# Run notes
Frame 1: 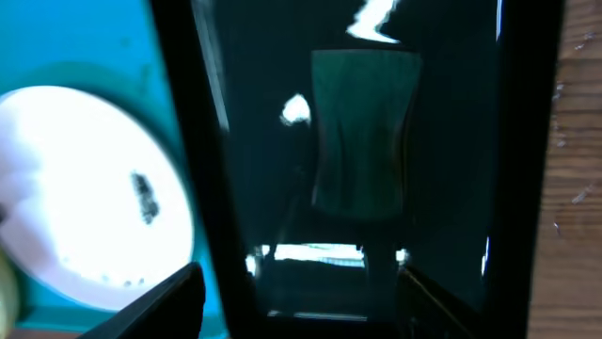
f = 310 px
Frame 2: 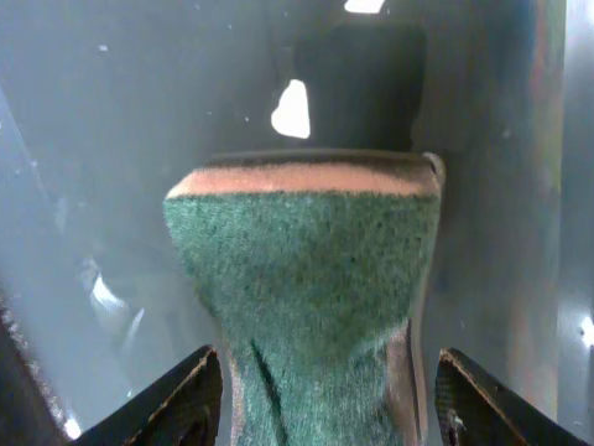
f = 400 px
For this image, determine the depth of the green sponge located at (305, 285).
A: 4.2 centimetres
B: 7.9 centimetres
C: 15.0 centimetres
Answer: B: 7.9 centimetres
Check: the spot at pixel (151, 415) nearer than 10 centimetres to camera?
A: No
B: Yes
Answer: B: Yes
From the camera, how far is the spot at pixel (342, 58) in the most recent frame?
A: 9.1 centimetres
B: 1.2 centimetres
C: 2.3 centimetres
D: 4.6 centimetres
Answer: A: 9.1 centimetres
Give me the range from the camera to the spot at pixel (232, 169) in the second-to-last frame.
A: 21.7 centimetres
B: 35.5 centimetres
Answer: A: 21.7 centimetres
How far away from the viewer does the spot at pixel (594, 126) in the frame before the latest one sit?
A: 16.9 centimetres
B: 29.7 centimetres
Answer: A: 16.9 centimetres
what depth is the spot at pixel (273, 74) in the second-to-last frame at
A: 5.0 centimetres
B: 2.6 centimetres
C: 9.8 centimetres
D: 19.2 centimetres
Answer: D: 19.2 centimetres
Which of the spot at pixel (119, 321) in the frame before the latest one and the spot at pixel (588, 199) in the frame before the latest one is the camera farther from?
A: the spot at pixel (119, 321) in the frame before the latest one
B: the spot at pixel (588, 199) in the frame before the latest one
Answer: B: the spot at pixel (588, 199) in the frame before the latest one
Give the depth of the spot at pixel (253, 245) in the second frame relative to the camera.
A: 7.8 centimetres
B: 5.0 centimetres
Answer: A: 7.8 centimetres
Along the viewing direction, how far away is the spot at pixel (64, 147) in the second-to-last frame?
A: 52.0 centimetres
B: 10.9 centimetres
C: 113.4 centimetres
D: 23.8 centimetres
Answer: D: 23.8 centimetres
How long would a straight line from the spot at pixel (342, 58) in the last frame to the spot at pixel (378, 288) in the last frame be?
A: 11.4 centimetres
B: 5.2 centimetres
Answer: B: 5.2 centimetres
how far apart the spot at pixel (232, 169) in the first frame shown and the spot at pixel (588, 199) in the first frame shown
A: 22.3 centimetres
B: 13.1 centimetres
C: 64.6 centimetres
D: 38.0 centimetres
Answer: A: 22.3 centimetres
